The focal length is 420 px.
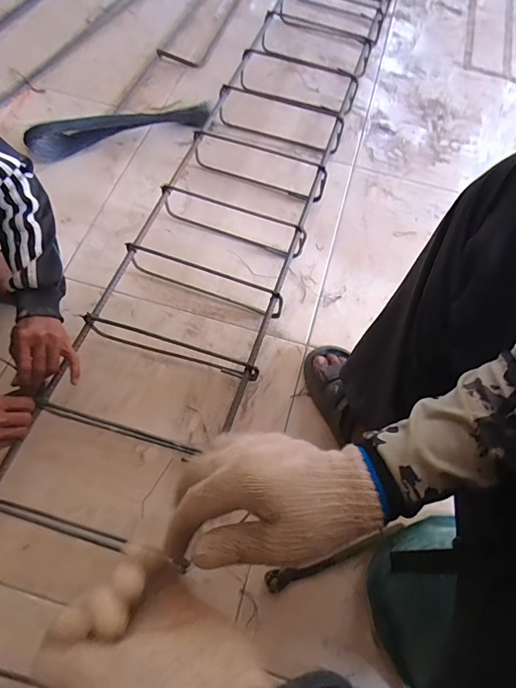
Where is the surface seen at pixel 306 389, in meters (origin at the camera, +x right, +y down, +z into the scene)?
(0.088, 0.081, 0.756)

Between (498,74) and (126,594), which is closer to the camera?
(126,594)

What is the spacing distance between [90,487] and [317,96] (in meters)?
1.094

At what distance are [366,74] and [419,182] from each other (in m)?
0.404

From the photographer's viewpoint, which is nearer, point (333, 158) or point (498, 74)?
point (333, 158)

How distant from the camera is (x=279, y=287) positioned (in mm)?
735

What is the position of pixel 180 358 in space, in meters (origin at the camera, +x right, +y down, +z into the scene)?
(-0.141, 0.027, 0.765)

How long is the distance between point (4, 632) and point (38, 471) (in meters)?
0.216

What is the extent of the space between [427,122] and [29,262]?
1024 millimetres

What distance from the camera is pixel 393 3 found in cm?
130.1

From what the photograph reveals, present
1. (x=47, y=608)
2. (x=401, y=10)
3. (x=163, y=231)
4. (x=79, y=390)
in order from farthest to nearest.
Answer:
(x=401, y=10) > (x=163, y=231) > (x=79, y=390) > (x=47, y=608)

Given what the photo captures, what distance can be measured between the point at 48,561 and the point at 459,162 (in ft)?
3.985

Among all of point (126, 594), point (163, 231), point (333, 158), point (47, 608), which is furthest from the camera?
point (333, 158)

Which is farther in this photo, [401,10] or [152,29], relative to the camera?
[401,10]

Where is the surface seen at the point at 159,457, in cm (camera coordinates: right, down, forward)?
(-16.0, 18.5, 68.4)

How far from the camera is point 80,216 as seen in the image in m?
0.902

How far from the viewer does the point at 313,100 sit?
115.0cm

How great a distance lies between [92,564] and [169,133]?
915 mm

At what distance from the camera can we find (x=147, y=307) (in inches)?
31.87

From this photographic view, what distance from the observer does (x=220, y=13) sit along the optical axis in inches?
47.69

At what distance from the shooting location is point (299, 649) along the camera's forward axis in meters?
0.581

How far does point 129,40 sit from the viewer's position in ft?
3.856

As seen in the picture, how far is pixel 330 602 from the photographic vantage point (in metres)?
0.603
